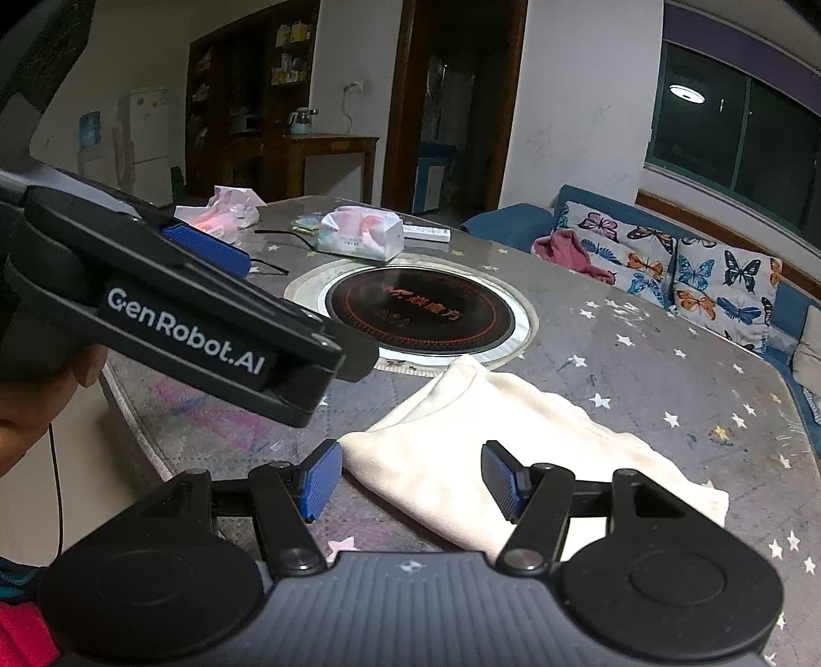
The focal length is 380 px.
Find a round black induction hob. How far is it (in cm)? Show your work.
Position in the image: (423, 311)
Endpoints: (325, 299), (514, 321)
Size in pixels = sqrt((514 - 325)^2 + (321 - 299)^2) = 190 px
Physical size ≈ 23.7 cm
Distance = focal length * physical size / size in pixels = 380 * 23.7 / 190 = 47.4 cm
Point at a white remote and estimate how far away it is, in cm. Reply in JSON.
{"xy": [417, 232], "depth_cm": 68.1}
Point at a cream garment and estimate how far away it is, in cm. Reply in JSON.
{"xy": [417, 457], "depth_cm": 23.7}
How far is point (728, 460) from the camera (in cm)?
27.6
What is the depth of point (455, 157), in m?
3.435
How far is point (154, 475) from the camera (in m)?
0.219
